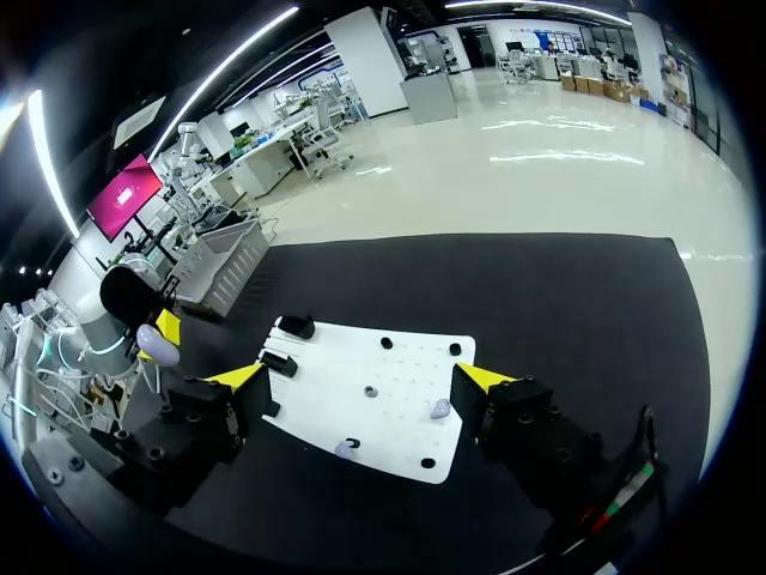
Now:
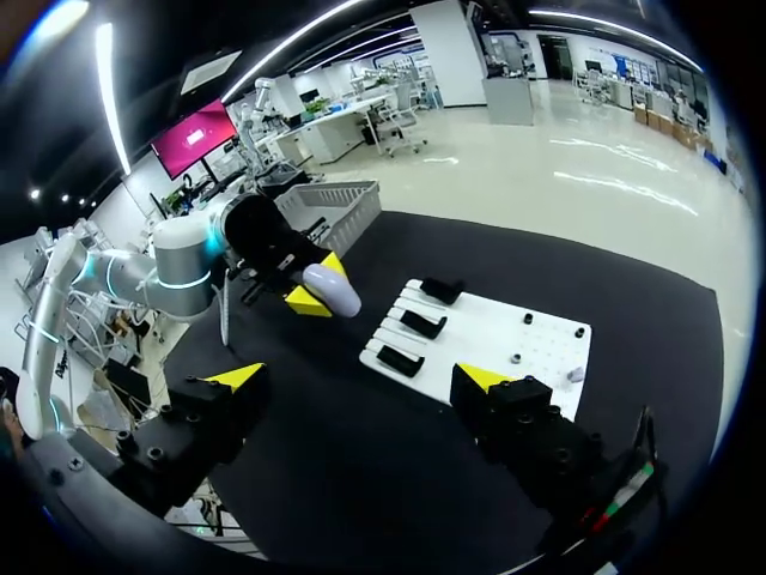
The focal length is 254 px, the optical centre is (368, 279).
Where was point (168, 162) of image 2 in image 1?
[103, 225]
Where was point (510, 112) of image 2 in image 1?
[433, 109]
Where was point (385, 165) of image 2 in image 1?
[316, 188]
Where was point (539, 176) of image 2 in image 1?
[467, 167]
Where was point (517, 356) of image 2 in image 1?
[369, 388]
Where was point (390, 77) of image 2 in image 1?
[312, 98]
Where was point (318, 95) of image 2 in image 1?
[249, 127]
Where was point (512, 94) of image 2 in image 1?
[432, 90]
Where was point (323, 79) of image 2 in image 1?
[252, 110]
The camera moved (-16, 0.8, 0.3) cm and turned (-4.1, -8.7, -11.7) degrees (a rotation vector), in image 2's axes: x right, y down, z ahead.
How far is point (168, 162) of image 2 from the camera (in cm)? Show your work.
Same point in image 1: (103, 225)
Lens distortion: too large to triangulate
Depth ≈ 114.2 cm
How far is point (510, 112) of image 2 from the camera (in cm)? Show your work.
Same point in image 1: (433, 109)
Lens distortion: too large to triangulate
Depth ≈ 265.0 cm
